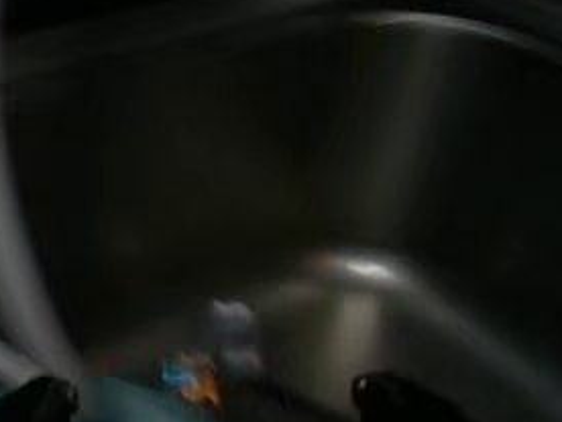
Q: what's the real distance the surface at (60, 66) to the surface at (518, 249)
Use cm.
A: 28.7
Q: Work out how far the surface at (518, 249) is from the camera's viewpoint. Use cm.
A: 51.8
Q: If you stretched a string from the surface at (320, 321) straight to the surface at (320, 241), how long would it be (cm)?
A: 5.5
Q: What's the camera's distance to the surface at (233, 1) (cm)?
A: 46.3
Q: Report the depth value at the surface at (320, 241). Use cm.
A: 57.0
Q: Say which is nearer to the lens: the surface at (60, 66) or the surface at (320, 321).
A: surface at (60, 66)
